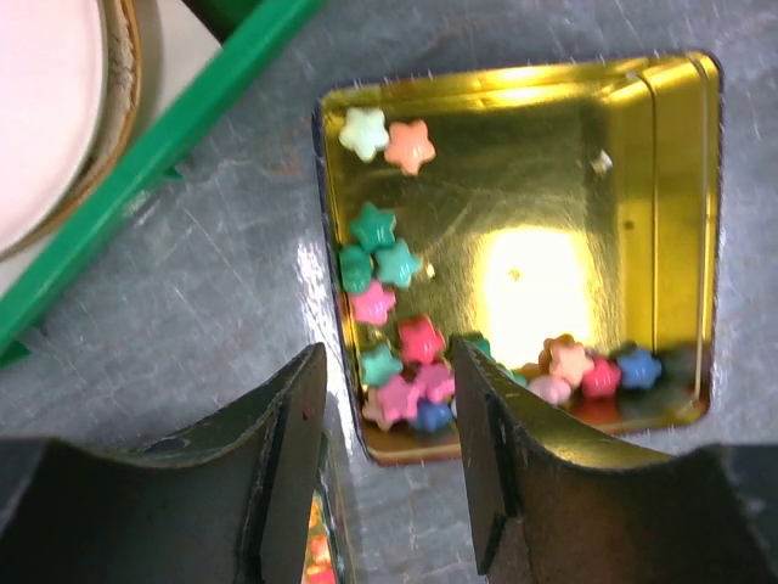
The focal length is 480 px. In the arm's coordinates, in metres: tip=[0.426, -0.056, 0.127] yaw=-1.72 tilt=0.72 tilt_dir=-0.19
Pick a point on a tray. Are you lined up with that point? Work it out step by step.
Tray: at (541, 240)
Spot straight below the gripper: (385, 299)
Offset right in the image ~ 0.084 m
Offset up in the image ~ 0.030 m
Image right, in the arm's axes = (cos(yaw), sin(yaw)) = (cos(-1.72), sin(-1.72)) = (-0.149, -0.989)
Image up, in the arm's axes = (-sin(yaw), cos(yaw)) = (0.989, -0.149)
Move = offset right * image right + offset up * image up = 0.084 * (-0.149, -0.989) + 0.030 * (0.989, -0.149) = (0.017, -0.088) m
New position = tip + move = (0.426, -0.056) + (0.017, -0.088) = (0.443, -0.144) m
Length of the move = sqrt(0.017**2 + (-0.088)**2) = 0.090 m
Lined up (within 0.02 m)? 0.090 >= 0.02, so no
